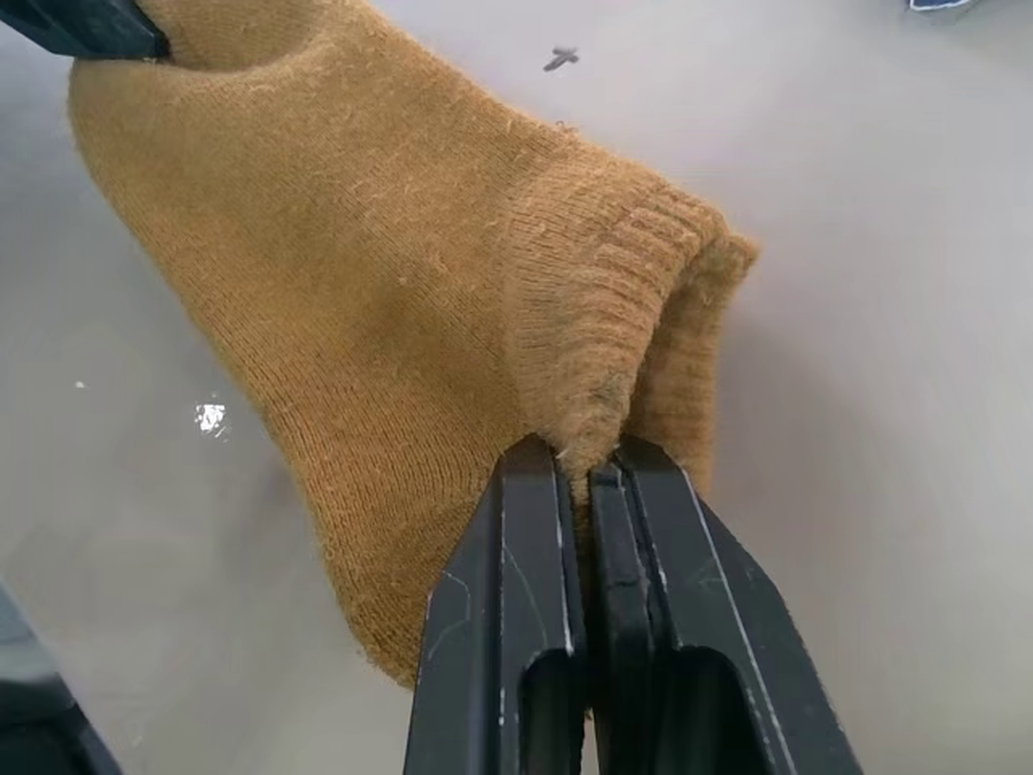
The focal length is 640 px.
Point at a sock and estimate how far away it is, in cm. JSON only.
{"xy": [425, 275], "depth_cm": 11.3}
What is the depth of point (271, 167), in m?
0.13
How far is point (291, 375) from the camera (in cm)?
11.4
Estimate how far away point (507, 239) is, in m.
0.11
